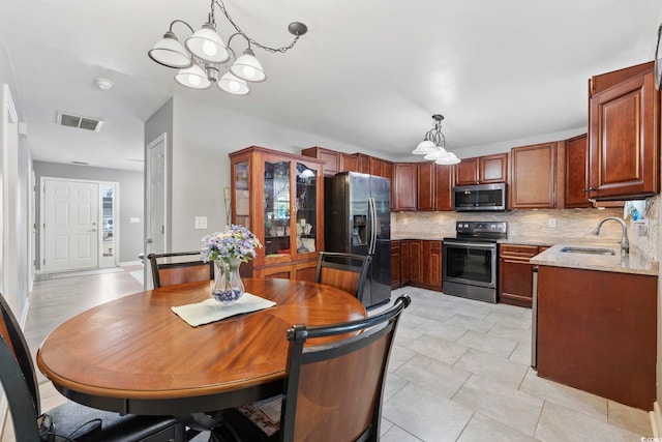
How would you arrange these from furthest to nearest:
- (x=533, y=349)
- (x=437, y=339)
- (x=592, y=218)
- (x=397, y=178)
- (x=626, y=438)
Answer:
(x=397, y=178)
(x=592, y=218)
(x=437, y=339)
(x=533, y=349)
(x=626, y=438)

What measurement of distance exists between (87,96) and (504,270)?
531cm

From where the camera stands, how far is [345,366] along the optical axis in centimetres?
79

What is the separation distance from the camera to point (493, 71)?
8.05 ft

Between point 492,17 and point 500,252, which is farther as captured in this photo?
point 500,252

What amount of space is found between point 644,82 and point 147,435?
2.92 metres

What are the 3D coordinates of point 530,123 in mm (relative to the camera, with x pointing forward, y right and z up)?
(3744, 2538, 1239)

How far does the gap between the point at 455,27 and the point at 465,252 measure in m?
3.23

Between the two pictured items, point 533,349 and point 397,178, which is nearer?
point 533,349

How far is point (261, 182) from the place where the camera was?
9.71 ft

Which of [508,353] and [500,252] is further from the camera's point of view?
[500,252]

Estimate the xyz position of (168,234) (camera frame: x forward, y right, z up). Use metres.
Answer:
(3.02, -1.67, -0.14)

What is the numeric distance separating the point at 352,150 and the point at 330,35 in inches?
120

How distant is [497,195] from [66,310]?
606cm

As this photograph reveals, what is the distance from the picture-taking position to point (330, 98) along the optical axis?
3.02 metres

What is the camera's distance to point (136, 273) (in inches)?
242

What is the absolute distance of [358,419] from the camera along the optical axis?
2.99ft

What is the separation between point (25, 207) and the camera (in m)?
3.88

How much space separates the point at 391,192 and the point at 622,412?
12.8 ft

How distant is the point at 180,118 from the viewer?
9.75 feet

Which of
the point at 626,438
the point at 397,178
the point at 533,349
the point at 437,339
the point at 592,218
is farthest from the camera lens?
the point at 397,178

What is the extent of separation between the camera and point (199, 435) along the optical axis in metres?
1.59

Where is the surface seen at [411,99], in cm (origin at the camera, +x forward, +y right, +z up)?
(304, 83, 125)
